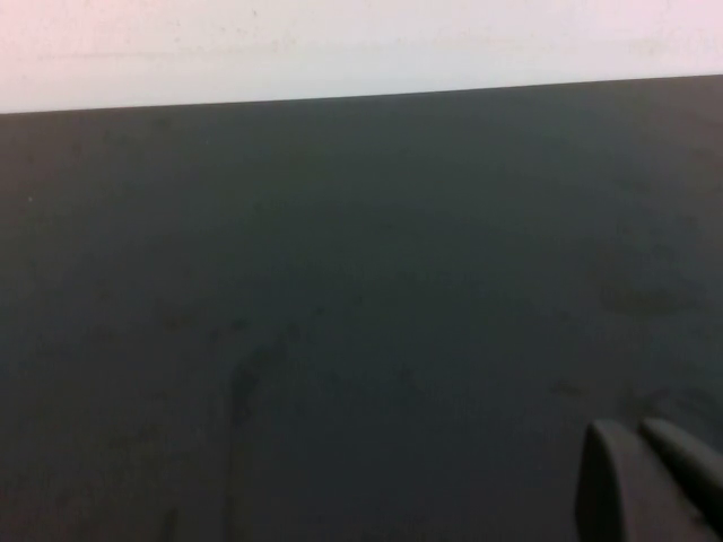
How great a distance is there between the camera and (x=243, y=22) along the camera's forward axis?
1.856 feet

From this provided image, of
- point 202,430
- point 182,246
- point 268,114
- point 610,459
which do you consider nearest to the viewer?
point 610,459

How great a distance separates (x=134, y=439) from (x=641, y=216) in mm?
339

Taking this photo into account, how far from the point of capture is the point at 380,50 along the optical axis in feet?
1.936

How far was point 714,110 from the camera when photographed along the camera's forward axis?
1.879 feet

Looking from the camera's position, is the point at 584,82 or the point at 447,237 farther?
the point at 584,82

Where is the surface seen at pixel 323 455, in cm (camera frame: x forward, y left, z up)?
(31.3, 1.6, -7.8)

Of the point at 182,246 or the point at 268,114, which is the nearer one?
the point at 182,246

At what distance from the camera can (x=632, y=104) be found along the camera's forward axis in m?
0.581

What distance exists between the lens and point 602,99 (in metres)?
0.587

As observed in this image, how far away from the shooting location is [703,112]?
0.571 metres

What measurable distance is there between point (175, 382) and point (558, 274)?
8.91 inches

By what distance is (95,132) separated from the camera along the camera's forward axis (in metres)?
0.544

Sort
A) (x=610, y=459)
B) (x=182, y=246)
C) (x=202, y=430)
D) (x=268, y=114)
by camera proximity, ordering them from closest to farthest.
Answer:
(x=610, y=459), (x=202, y=430), (x=182, y=246), (x=268, y=114)

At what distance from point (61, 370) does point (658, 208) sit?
38.0 centimetres

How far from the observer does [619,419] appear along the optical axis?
0.325 metres

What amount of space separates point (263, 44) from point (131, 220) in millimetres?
214

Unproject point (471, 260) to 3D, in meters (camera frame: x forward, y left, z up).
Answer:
(0.419, -0.069, 0.016)

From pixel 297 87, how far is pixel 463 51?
0.484 ft

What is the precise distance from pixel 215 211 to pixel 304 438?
0.662 ft

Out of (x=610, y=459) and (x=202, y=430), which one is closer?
(x=610, y=459)

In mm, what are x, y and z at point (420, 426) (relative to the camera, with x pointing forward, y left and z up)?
(324, -29, -67)

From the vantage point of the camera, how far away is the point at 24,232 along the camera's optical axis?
0.447 meters
